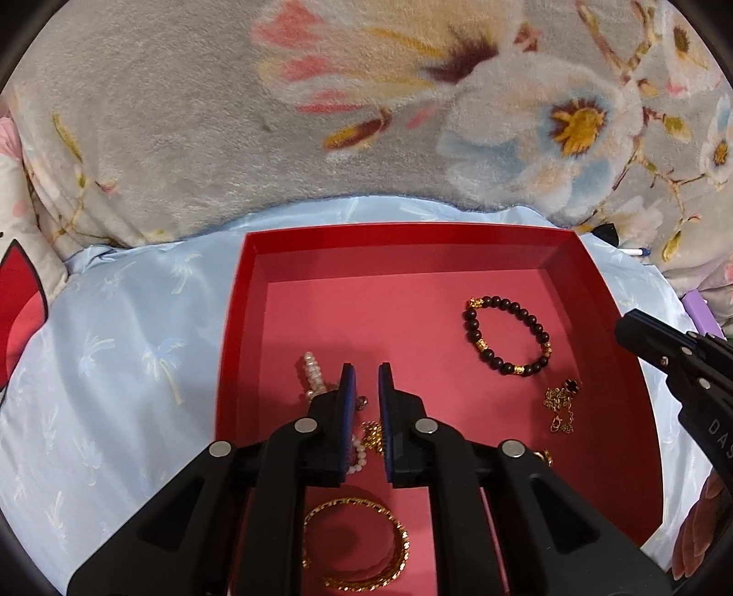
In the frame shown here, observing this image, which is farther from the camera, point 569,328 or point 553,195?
point 553,195

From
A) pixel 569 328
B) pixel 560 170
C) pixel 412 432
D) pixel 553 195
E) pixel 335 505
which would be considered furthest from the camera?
pixel 553 195

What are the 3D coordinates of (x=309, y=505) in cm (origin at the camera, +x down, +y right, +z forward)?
(10.9, -3.0, 11.6)

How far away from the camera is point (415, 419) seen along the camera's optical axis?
3.28 inches

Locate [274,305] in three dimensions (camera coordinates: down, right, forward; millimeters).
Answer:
(5, -62, 184)

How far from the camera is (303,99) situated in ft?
0.530

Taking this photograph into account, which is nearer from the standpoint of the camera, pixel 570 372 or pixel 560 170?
pixel 570 372

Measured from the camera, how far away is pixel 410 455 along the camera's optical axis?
0.069 meters

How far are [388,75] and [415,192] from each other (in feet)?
0.386

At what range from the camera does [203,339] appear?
0.569ft

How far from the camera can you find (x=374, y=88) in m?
0.158

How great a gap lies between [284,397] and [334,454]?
93 mm

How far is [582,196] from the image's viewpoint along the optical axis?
0.235 meters

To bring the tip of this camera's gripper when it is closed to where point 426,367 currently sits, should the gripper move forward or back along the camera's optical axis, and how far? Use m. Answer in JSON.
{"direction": "forward", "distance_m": 0.034}

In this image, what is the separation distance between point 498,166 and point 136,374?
13.46 inches

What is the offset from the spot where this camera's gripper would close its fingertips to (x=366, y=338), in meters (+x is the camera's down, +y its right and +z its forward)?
(-0.009, 0.000, 0.043)

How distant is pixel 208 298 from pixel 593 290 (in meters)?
0.293

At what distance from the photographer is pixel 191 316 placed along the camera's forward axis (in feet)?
0.602

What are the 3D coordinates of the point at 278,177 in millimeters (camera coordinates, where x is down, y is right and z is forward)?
(-105, -77, 222)

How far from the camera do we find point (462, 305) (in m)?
0.190

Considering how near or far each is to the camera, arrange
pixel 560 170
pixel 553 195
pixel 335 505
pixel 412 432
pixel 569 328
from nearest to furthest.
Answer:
pixel 412 432, pixel 335 505, pixel 569 328, pixel 560 170, pixel 553 195

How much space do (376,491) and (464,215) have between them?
0.239 m

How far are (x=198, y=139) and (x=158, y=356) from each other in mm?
172

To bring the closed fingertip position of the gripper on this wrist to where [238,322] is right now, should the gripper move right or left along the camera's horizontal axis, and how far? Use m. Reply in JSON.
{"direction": "left", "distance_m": 0.066}

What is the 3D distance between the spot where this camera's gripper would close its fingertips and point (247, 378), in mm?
65

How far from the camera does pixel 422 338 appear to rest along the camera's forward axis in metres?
0.175

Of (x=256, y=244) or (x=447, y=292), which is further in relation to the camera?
(x=447, y=292)
